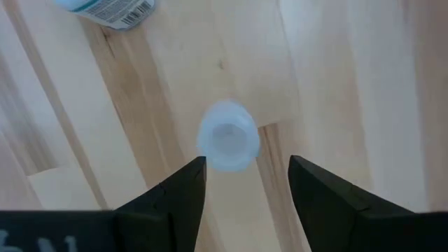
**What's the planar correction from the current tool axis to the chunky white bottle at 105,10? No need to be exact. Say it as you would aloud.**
Eight centimetres to the left, seven centimetres up

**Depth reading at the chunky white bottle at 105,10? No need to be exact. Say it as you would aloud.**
Twelve centimetres

